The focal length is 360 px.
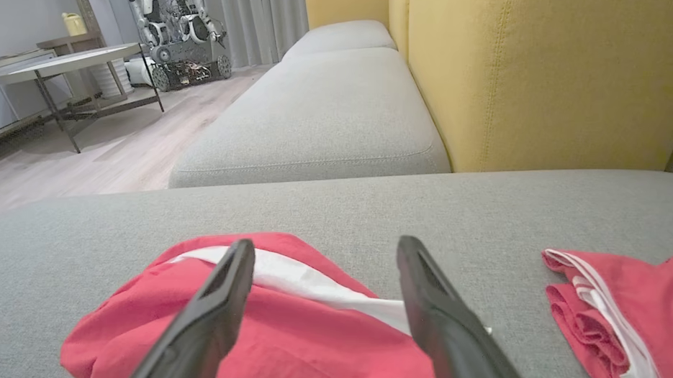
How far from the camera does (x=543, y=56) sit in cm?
49.5

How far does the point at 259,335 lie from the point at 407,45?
153.6cm

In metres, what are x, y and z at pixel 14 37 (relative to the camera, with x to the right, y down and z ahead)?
(-2.425, -1.149, 2.570)

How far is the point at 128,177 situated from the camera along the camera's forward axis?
1.567 metres

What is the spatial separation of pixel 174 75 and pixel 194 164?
294.1 cm

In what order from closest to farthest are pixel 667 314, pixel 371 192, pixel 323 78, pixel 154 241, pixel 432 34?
pixel 667 314, pixel 154 241, pixel 371 192, pixel 432 34, pixel 323 78

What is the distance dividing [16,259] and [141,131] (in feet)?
6.636

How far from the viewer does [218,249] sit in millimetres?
255

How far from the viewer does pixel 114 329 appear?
20.5cm

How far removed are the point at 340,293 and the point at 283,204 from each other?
0.223 meters

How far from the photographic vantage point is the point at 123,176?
5.212 ft

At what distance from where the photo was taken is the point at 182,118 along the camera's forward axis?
2355 millimetres

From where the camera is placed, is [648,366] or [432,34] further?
[432,34]

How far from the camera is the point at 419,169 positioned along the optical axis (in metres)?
0.653

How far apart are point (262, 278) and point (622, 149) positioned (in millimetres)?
583

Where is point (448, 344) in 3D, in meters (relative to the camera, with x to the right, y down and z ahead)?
(0.023, 0.033, 0.072)

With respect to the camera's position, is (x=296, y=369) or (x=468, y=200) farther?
(x=468, y=200)

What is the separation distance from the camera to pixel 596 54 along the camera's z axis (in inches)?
19.05

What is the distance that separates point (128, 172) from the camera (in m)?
1.630

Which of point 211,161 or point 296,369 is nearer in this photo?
point 296,369

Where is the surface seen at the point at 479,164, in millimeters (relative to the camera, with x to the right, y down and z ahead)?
(237, -40, 605)

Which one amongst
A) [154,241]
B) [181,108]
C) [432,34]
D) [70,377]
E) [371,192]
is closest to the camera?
[70,377]

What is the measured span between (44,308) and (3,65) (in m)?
2.696
